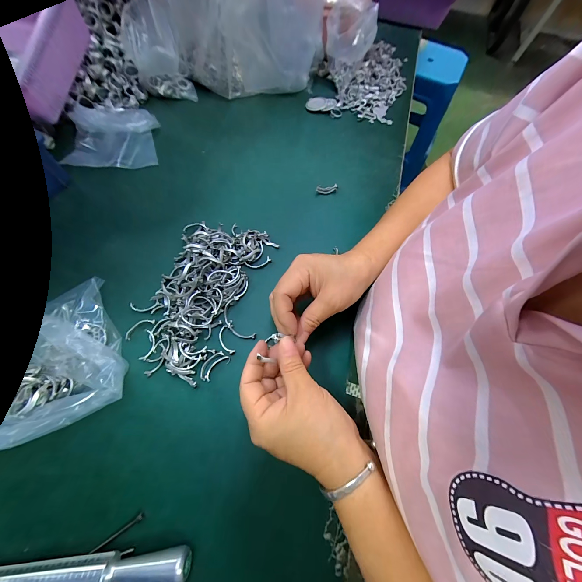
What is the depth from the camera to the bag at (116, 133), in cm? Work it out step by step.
Edge pixels: (63, 159), (158, 164)
True size across the line of sight ~ 15.5 cm
Apparent size = sqrt((158 - 63)**2 + (164 - 159)**2) = 95 px
Focal length ~ 250 px
Distance from the camera = focal length * true size / apparent size = 250 * 15.5 / 95 = 40.8 cm
